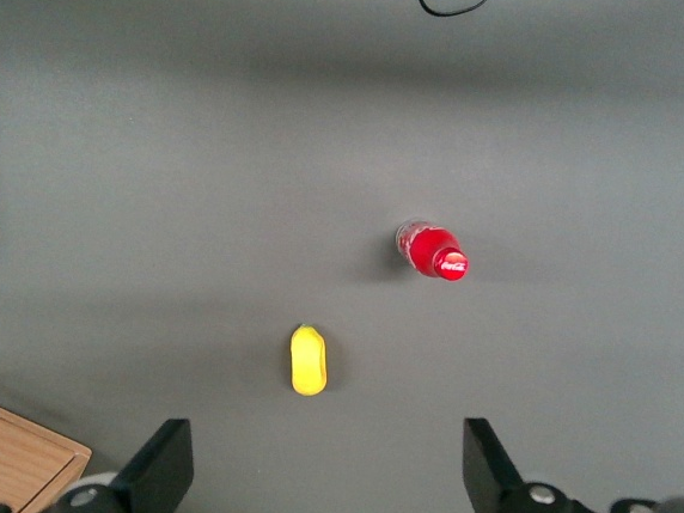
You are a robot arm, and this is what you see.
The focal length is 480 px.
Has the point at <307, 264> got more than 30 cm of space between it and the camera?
yes
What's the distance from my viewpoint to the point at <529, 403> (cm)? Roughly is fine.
64 cm
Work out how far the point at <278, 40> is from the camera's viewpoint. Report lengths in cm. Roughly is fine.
55 cm
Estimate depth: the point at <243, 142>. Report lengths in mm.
572 mm
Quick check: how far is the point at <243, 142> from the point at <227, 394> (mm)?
324 mm
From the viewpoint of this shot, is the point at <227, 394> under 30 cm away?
no
